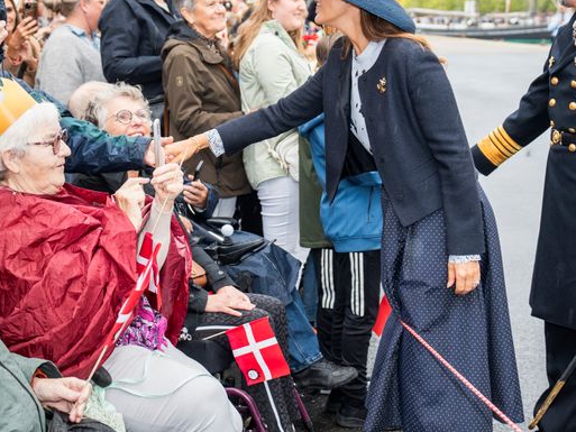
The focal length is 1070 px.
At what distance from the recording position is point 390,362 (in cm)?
399

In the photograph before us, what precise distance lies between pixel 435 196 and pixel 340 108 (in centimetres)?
56

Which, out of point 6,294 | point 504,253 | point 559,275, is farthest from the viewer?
point 504,253

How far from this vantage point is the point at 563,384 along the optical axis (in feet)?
15.0

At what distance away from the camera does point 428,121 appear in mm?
3787

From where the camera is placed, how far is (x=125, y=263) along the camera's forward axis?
3.52m

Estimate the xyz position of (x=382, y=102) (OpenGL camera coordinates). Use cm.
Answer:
(33, 41, -388)

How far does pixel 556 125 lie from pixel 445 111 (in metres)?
0.98

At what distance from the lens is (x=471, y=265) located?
12.5 ft

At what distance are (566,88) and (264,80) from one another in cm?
180

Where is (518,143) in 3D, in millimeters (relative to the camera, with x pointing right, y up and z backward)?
(1031, 328, -4941)

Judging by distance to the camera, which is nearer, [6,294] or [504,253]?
[6,294]

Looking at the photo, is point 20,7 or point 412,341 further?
point 20,7

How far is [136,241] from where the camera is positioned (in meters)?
3.63

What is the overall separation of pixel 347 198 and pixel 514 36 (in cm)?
7277

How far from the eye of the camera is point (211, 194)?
550cm

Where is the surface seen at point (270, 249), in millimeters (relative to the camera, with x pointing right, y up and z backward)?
(-91, -169, -5370)

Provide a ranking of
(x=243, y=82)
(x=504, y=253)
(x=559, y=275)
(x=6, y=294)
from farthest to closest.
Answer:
(x=504, y=253), (x=243, y=82), (x=559, y=275), (x=6, y=294)

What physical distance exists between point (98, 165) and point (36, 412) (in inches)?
71.4

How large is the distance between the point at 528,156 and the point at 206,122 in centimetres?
932

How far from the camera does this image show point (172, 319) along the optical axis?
13.2ft

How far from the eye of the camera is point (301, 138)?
5447mm

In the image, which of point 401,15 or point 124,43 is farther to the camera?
point 124,43
